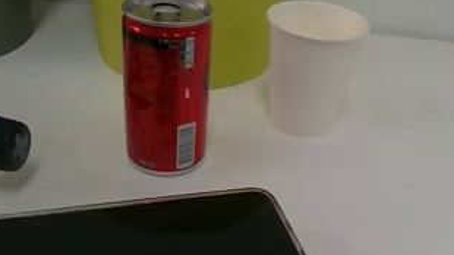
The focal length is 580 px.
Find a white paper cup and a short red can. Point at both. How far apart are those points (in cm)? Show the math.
White paper cup: at (309, 54), depth ≈ 38.2 cm
Short red can: at (166, 49), depth ≈ 32.0 cm
Gap in the image plane ≈ 8.7 cm
Depth gap = 38.2 − 32.0 = 6.2 cm
Straight-line distance = √(gap in the image plane² + depth gap²) = √(8.7² + 6.2²) = 10.7 cm
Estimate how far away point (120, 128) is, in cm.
41.7
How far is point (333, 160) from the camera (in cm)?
40.9
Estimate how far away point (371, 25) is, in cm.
61.7
